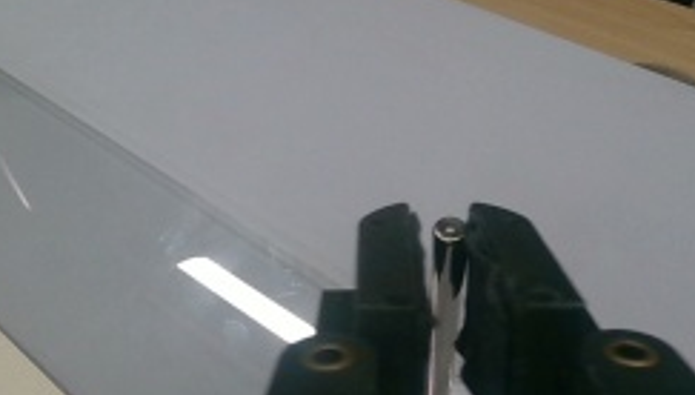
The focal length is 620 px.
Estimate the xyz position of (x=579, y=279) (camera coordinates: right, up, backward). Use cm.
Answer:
(6.8, -2.4, -17.9)

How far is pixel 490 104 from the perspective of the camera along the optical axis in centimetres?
23.7

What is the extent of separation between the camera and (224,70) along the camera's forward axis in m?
0.26

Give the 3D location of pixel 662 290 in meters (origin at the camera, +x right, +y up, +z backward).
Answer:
(0.092, -0.027, -0.175)

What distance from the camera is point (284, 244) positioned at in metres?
0.19

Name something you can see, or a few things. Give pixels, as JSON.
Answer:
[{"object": "thin upright metal pin", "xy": [444, 250]}]

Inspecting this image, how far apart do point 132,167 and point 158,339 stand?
2.83 inches

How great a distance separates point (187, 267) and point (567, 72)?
0.549 ft

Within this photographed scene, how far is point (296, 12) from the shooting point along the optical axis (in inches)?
11.30

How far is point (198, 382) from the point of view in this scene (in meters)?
0.16

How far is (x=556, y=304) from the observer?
7.3cm

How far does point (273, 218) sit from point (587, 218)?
0.10 meters

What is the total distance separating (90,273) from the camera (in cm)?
18.6

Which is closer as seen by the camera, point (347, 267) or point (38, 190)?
point (347, 267)

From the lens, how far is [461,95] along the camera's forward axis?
0.24 metres

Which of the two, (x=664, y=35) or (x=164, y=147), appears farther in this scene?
(x=664, y=35)

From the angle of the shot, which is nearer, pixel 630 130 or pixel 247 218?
pixel 247 218

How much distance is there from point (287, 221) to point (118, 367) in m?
0.07
